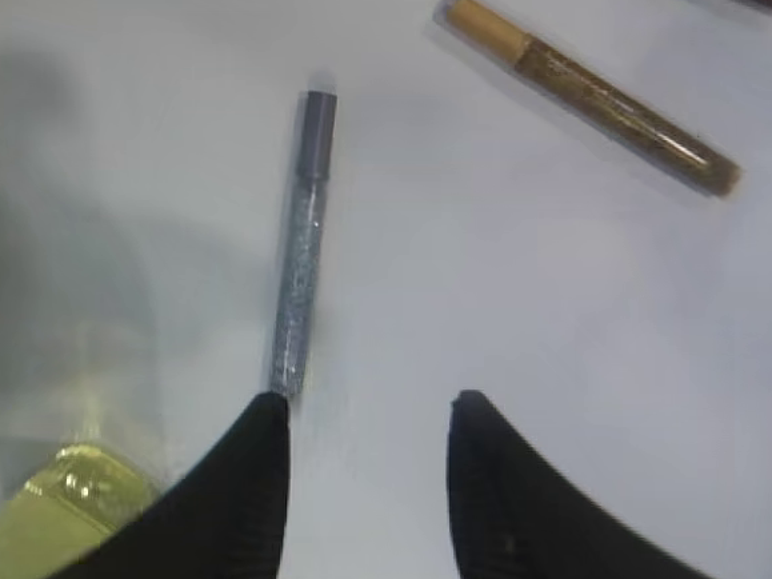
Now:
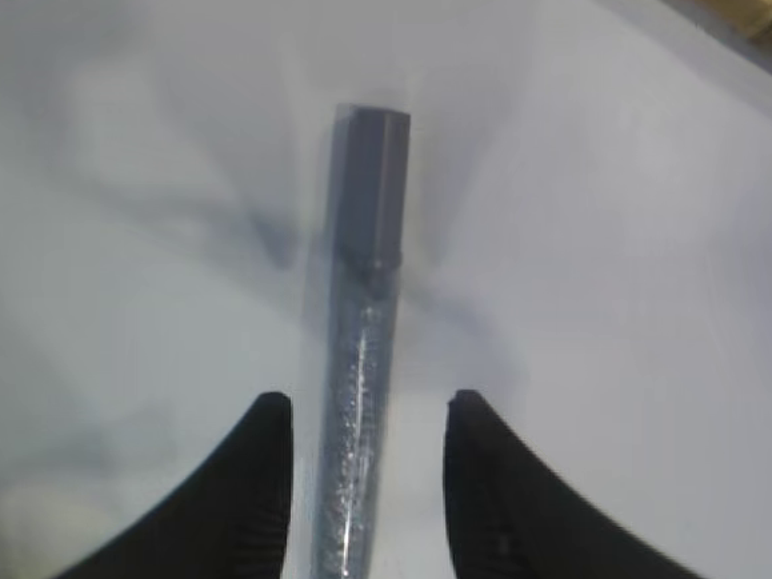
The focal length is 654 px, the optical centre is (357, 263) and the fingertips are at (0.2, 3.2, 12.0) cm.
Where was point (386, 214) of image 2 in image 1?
[321, 147]
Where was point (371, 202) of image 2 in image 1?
[313, 139]
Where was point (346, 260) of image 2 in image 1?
[299, 175]
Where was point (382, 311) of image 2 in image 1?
[317, 199]
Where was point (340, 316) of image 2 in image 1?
[294, 205]
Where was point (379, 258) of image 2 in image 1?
[317, 171]
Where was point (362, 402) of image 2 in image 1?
[304, 253]
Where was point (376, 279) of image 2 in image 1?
[315, 184]
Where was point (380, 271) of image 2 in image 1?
[317, 179]
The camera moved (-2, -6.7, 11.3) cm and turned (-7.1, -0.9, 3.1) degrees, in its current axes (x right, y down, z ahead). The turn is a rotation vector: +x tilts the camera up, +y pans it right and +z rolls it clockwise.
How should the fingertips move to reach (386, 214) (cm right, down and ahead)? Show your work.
Match in image 1: (321, 147)
Lens distortion: small
Without the rotation = (321, 147) rotated by (7.1, 0.9, -3.1) degrees = (322, 63)
Shift in y = 63 - 214 = -151 px
Pixels from centre = 63 - 263 = -200 px
Depth = (focal length * move down - pixels from centre * move ahead) / shift = (654 * (-6.7) - (-200) * 11.3) / (-151) = (-4381.8 - (-2260)) / (-151) = -2121.8 / (-151) = 14.1 cm
Right of the camera = (x - centre x) * depth / focal length = (386 - 357) * 14.1 / 654 = 0.6 cm
Down from the camera = (y - centre y) * depth / focal length = (214 - 263) * 14.1 / 654 = -1.1 cm
Offset = (right, down, depth) - fingertips = (0.6, -1.1, 14.1) - (0.2, 3.2, 12.0) = (0.4, -4.3, 2.1) cm
Would the fingertips close on that exact spot? no
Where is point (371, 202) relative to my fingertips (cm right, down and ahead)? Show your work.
Match in image 1: (313, 139)
Lens distortion: small
Without the rotation = (313, 139) rotated by (7.1, 0.9, -3.1) degrees = (313, 55)
Shift in y = 55 - 202 = -147 px
Pixels from centre = 55 - 263 = -208 px
Depth = (focal length * move down - pixels from centre * move ahead) / shift = (654 * (-6.7) - (-208) * 11.3) / (-147) = (-4381.8 - (-2350.4)) / (-147) = -2031.4 / (-147) = 13.8 cm
Right of the camera = (x - centre x) * depth / focal length = (371 - 357) * 13.8 / 654 = 0.3 cm
Down from the camera = (y - centre y) * depth / focal length = (202 - 263) * 13.8 / 654 = -1.3 cm
Offset = (right, down, depth) - fingertips = (0.3, -1.3, 13.8) - (0.2, 3.2, 12.0) = (0.1, -4.5, 1.8) cm
Would the fingertips close on that exact spot? no
